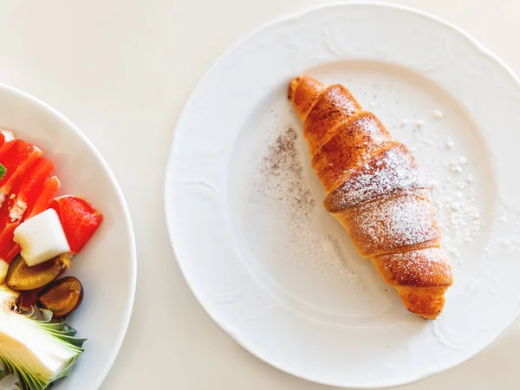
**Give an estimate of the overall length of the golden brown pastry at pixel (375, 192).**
I'd say 16.0 cm.

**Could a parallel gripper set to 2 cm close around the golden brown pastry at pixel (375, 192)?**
No.

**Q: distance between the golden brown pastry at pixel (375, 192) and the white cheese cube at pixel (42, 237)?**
It comes to 19.7 cm.

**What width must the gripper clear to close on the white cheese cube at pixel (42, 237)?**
The white cheese cube at pixel (42, 237): about 2.9 cm.

